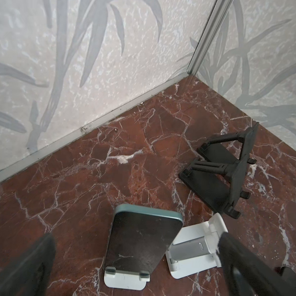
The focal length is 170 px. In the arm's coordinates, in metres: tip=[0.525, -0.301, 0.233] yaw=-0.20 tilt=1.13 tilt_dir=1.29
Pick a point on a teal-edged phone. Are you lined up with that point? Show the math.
Teal-edged phone: at (139, 253)
Where the gripper would land if lowered vertically: (117, 263)
Error right in the picture ≈ 0.025 m
Error up in the picture ≈ 0.009 m
Picture right, in the arm's axes = (cos(yaw), sin(yaw)) = (cos(-0.20), sin(-0.20)) = (0.980, -0.199)
Picture up, in the arm's axes = (-sin(yaw), cos(yaw)) = (0.199, 0.980)
Move = error right × picture right + error up × picture up = 0.025 × (0.980, -0.199) + 0.009 × (0.199, 0.980) = (0.026, 0.004) m
Goal = tip + move = (0.525, -0.301) + (0.026, 0.004) = (0.551, -0.297) m
Length of the move = √(0.026² + 0.004²) = 0.026 m
Lined up (within 0.02 m)? 0.026 ≥ 0.02, so no
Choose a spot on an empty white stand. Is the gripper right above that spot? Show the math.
Empty white stand: at (190, 253)
Where the gripper would land if lowered vertically: (117, 263)
Error right in the picture ≈ 0.109 m
Error up in the picture ≈ 0.014 m
Picture right, in the arm's axes = (cos(yaw), sin(yaw)) = (cos(-0.20), sin(-0.20)) = (0.980, -0.199)
Picture up, in the arm's axes = (-sin(yaw), cos(yaw)) = (0.199, 0.980)
Move = error right × picture right + error up × picture up = 0.109 × (0.980, -0.199) + 0.014 × (0.199, 0.980) = (0.110, -0.008) m
Goal = tip + move = (0.525, -0.301) + (0.110, -0.008) = (0.635, -0.309) m
Length of the move = √(0.110² + (-0.008)²) = 0.110 m
Lined up (within 0.02 m)? 0.110 ≥ 0.02, so no
